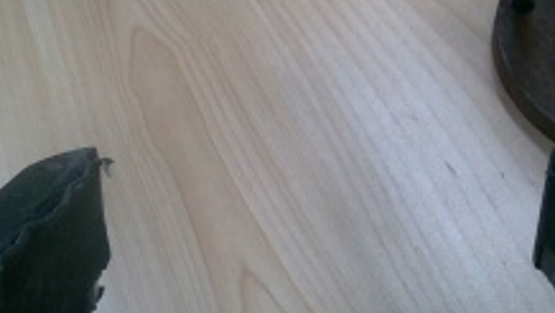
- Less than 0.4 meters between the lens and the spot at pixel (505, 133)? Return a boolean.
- True
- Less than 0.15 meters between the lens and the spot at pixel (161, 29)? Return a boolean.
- False
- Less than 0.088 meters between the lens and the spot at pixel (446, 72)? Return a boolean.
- False
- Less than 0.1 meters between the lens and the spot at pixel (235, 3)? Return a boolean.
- False
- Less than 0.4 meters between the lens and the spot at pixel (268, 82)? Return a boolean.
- True
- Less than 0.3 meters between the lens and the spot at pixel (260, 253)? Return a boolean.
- True
